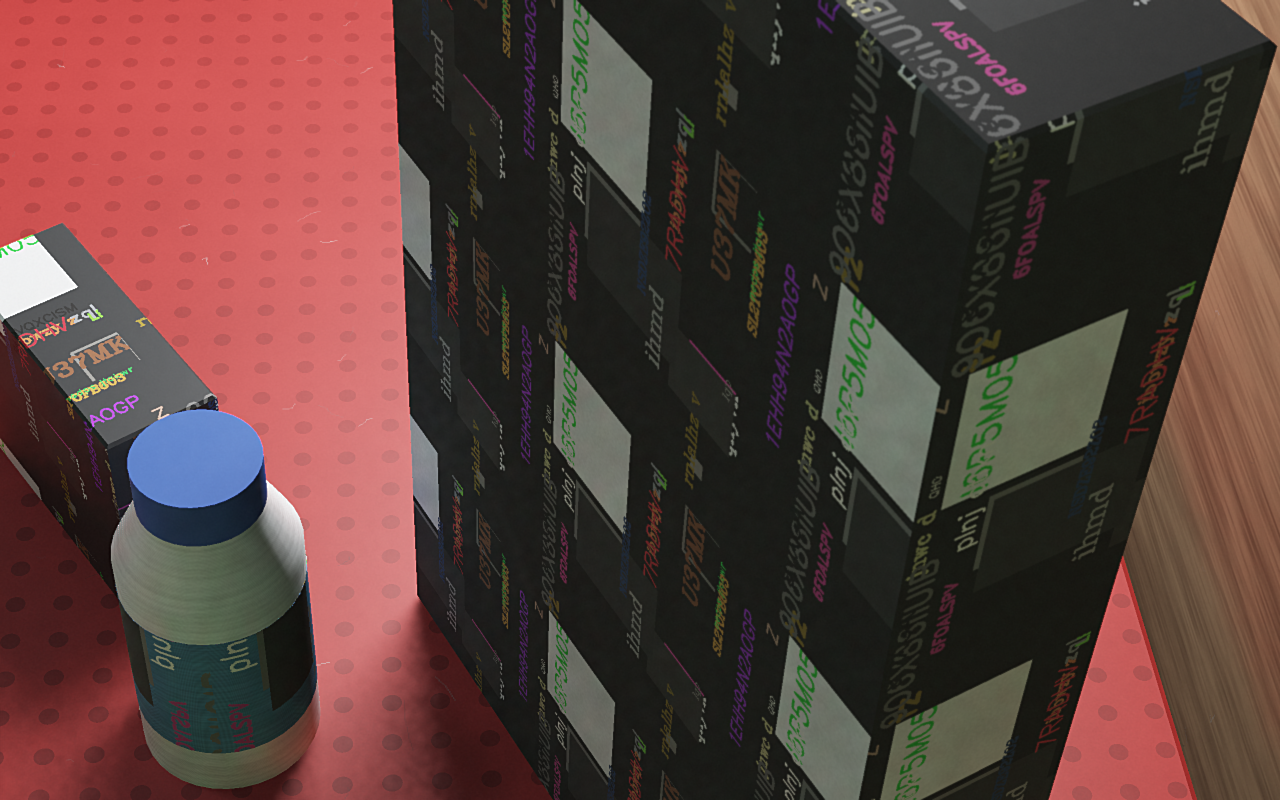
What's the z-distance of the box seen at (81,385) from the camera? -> 55.3 centimetres.
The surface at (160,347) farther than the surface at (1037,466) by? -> 21.1 centimetres.
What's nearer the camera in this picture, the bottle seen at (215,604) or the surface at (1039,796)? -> The surface at (1039,796).
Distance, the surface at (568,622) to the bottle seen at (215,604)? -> 8.0 centimetres.
